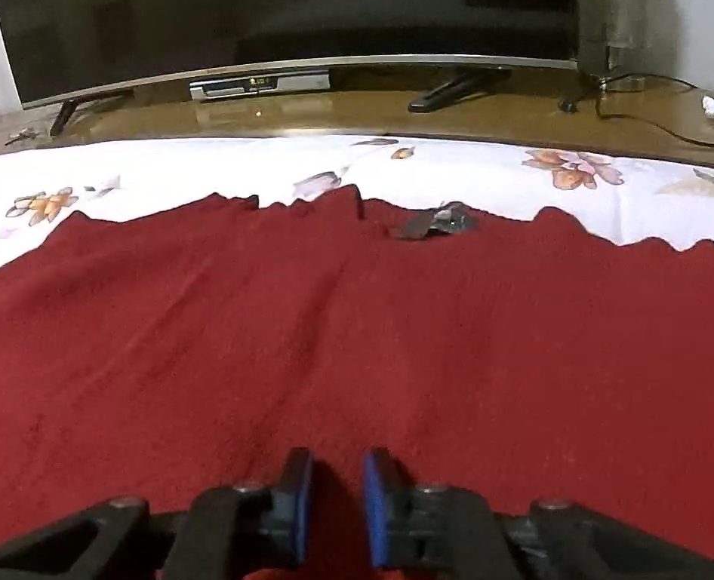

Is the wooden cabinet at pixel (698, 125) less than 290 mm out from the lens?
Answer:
No
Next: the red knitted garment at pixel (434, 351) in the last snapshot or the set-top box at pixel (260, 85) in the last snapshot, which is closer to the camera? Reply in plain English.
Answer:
The nearer to the camera, of the red knitted garment at pixel (434, 351) in the last snapshot and the set-top box at pixel (260, 85) in the last snapshot, is the red knitted garment.
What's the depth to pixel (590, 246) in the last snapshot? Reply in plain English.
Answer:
The scene depth at pixel (590, 246) in the last snapshot is 242 mm.
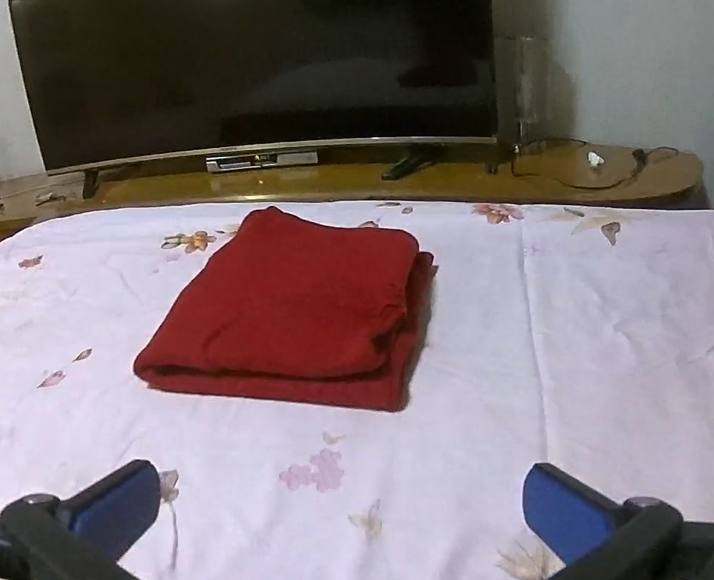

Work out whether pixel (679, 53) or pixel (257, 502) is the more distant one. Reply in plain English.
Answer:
Of pixel (679, 53) and pixel (257, 502), the camera is farther from pixel (679, 53).
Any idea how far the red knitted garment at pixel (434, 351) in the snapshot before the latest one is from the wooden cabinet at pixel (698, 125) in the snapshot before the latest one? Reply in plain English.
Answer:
The wooden cabinet at pixel (698, 125) in the snapshot before the latest one lies at a distance from the red knitted garment at pixel (434, 351) in the snapshot before the latest one of about 708 mm.
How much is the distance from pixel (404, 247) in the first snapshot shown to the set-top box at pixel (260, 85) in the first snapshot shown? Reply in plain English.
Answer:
The estimated distance from the set-top box at pixel (260, 85) in the first snapshot shown to pixel (404, 247) in the first snapshot shown is 759 mm.
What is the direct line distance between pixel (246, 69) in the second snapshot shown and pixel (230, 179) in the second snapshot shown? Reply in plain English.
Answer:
The vector from pixel (246, 69) in the second snapshot shown to pixel (230, 179) in the second snapshot shown has a length of 249 mm.
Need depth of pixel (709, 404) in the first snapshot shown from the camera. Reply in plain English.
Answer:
In camera coordinates, pixel (709, 404) in the first snapshot shown has a depth of 161 mm.
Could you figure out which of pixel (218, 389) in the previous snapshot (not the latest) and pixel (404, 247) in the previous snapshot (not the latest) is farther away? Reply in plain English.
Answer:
Ranking pixel (218, 389) in the previous snapshot (not the latest) and pixel (404, 247) in the previous snapshot (not the latest) by depth, the farther comes out as pixel (404, 247) in the previous snapshot (not the latest).
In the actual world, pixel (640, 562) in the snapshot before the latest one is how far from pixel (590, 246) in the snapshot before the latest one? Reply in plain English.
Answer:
A straight line from pixel (640, 562) in the snapshot before the latest one to pixel (590, 246) in the snapshot before the latest one would be 193 mm long.
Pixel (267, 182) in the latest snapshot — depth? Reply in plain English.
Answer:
Measured from the camera, pixel (267, 182) in the latest snapshot is 1175 mm away.
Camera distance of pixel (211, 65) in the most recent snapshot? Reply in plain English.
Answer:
Along the camera's viewing axis, pixel (211, 65) in the most recent snapshot is 1139 mm out.
